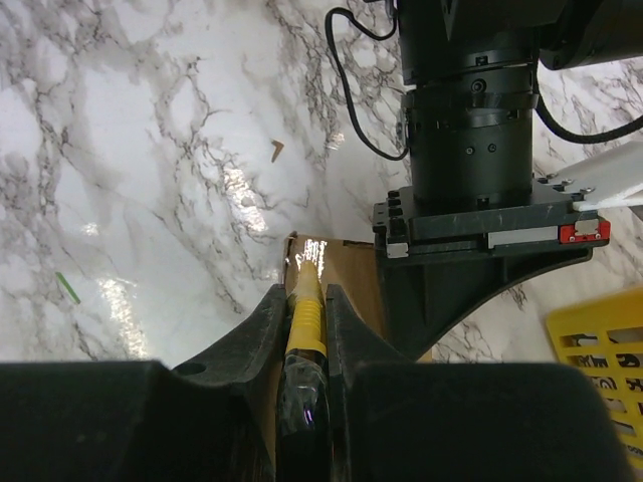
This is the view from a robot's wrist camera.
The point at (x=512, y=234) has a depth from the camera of 0.17 m.
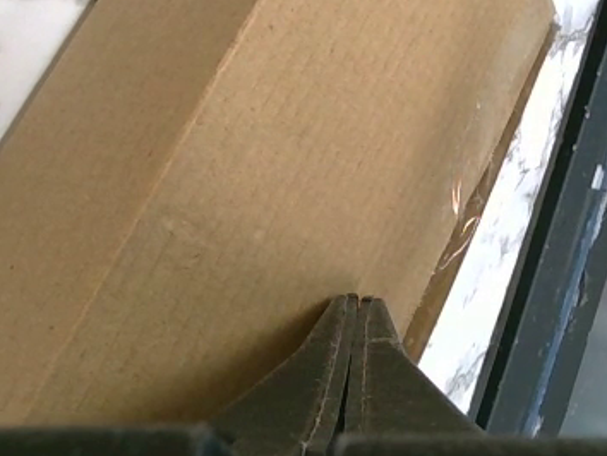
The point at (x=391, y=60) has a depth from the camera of 0.14 m.
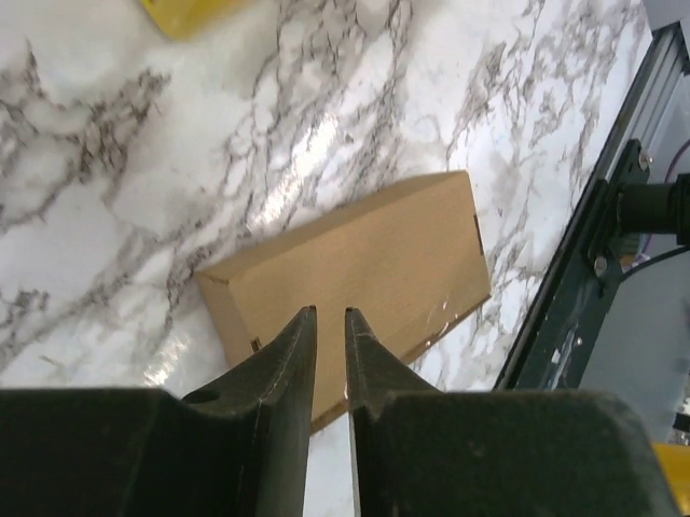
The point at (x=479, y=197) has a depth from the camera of 0.38 m.
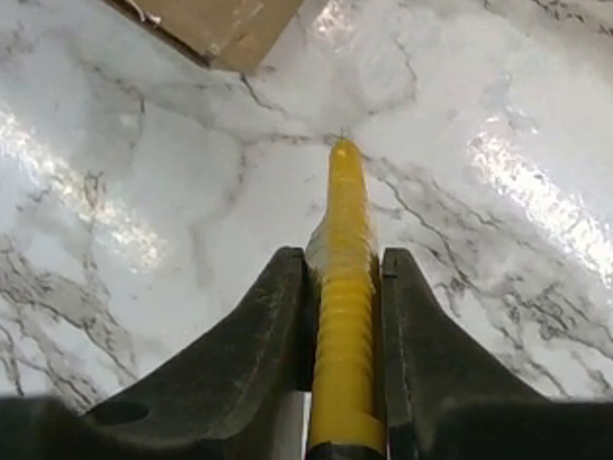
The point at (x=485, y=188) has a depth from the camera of 0.28 m.
